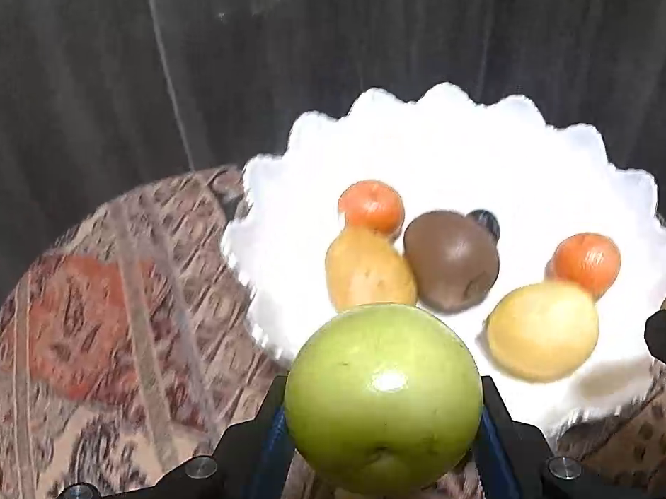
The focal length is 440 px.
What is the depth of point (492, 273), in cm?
24.8
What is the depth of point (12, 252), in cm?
36.6
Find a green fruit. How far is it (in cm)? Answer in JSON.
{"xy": [385, 386], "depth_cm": 8.6}
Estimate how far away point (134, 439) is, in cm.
20.7
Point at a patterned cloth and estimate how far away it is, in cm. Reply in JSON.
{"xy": [122, 357], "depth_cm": 24.1}
